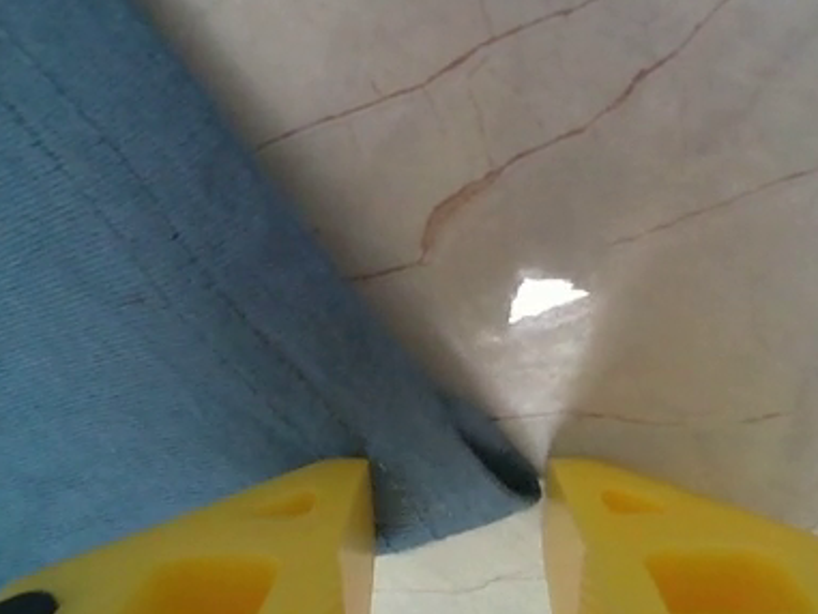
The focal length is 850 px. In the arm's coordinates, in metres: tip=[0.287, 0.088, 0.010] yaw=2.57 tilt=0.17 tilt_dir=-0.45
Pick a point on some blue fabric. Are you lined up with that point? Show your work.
Blue fabric: at (54, 320)
Going straight down, the gripper lands at: (456, 501)
Gap right in the image ≈ -0.042 m
Gap up in the image ≈ 0.022 m
Image right, in the arm's axes = (cos(yaw), sin(yaw)) = (cos(2.57), sin(2.57)) = (-0.841, 0.541)
Image up, in the arm's axes = (-sin(yaw), cos(yaw)) = (-0.541, -0.841)
Move = gap right × image right + gap up × image up = -0.042 × (-0.841, 0.541) + 0.022 × (-0.541, -0.841) = (0.023, -0.041) m
Target = tip + move = (0.287, 0.088) + (0.023, -0.041) = (0.310, 0.047) m
Length of the move = √(0.023² + (-0.041)²) = 0.047 m
Lined up (within 0.02 m)? 0.047 ≥ 0.02, so no
